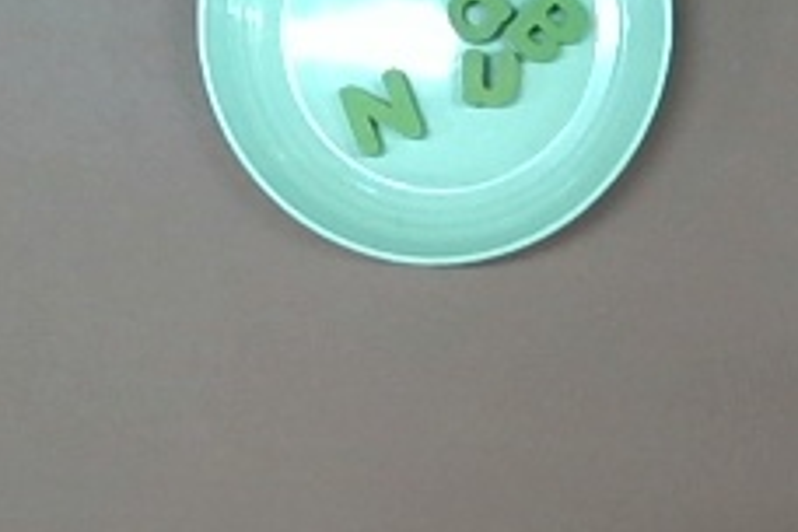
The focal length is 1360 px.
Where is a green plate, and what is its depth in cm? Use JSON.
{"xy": [439, 8], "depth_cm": 58.6}
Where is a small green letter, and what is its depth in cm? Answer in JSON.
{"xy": [376, 113], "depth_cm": 59.3}
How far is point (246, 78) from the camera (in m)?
0.583
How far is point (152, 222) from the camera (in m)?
0.609
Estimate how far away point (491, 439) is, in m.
0.616
